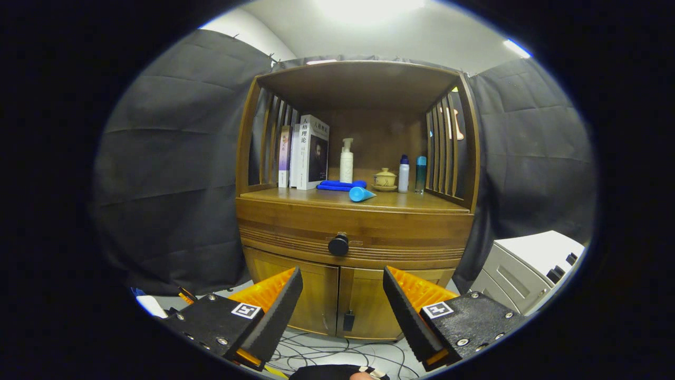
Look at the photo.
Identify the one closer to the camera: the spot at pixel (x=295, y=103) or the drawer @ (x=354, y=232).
The drawer @ (x=354, y=232).
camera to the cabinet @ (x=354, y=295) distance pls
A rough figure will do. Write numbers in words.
Thirty-five centimetres.
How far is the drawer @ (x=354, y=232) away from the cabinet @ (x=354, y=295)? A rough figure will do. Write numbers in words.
Twenty centimetres.
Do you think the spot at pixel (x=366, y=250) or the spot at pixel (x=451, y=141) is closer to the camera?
The spot at pixel (x=366, y=250).
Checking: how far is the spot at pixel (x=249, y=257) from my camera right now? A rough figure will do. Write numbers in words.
Thirty-nine centimetres.
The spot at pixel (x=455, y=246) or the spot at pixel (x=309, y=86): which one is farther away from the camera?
The spot at pixel (x=309, y=86).
